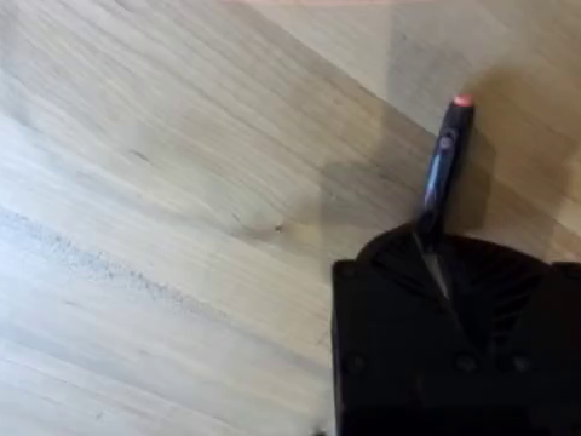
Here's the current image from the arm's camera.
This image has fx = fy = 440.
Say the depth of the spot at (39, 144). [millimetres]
193 millimetres
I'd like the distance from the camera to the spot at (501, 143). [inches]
6.9 inches
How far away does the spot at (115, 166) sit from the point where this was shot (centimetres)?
19.5 centimetres
